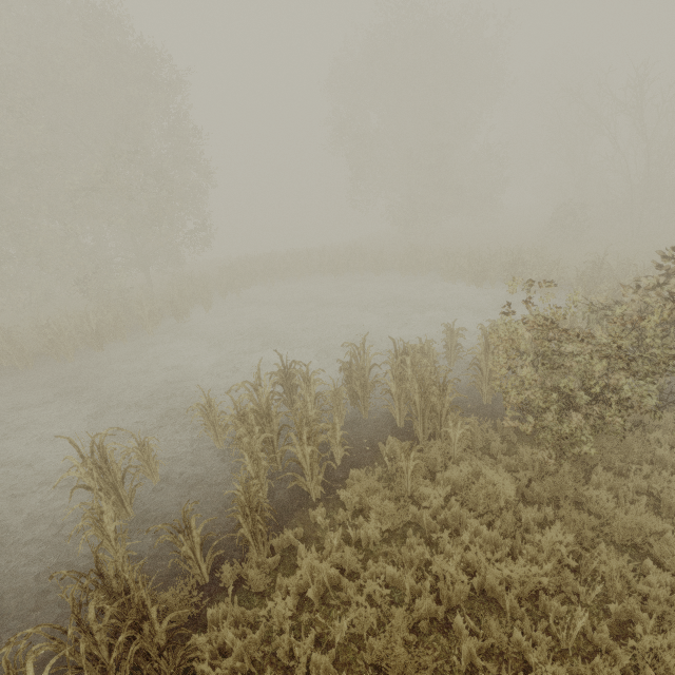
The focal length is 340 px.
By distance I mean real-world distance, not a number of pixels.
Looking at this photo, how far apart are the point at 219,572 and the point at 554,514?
5408 mm

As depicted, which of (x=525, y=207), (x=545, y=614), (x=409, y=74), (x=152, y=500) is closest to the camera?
(x=545, y=614)

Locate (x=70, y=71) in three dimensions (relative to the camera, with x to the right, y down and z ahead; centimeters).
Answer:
(-1203, -1198, 1518)

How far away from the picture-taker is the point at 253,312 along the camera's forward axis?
18.2 m

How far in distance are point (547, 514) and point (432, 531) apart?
189 cm

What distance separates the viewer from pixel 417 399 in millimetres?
6770

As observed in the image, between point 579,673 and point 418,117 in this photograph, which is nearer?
point 579,673

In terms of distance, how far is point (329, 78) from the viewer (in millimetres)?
29469

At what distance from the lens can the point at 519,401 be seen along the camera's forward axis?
602 cm

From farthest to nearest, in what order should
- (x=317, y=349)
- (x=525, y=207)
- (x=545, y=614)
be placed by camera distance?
(x=525, y=207) > (x=317, y=349) > (x=545, y=614)

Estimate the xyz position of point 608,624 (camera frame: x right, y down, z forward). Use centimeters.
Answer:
(328, 349, 409)

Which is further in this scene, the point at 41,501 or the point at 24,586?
the point at 41,501

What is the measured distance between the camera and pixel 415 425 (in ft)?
24.0

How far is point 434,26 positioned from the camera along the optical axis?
2550 cm

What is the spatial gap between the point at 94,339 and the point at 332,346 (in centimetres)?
1053

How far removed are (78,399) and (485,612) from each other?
12.5 metres

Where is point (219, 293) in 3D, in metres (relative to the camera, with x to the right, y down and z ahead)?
(-7.27, -2.71, 20.86)

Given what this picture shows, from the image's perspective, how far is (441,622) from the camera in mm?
4293

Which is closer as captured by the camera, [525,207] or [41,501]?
[41,501]

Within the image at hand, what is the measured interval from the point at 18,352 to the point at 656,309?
19419 mm

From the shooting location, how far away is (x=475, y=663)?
12.7ft

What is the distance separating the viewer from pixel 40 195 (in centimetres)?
1739
